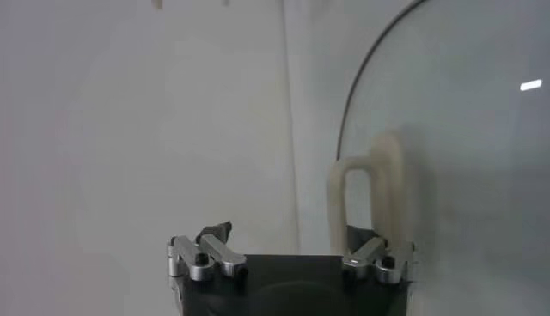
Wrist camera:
Of pixel (x=260, y=157) and pixel (x=308, y=152), the camera is closer to pixel (x=308, y=152).
From the lens, pixel (x=266, y=179) is about twenty-one inches away.
Going straight from pixel (x=432, y=286) to pixel (x=25, y=22) covers twenty-eight inches.
The distance from the camera to pixel (x=5, y=182) is nineteen inches.
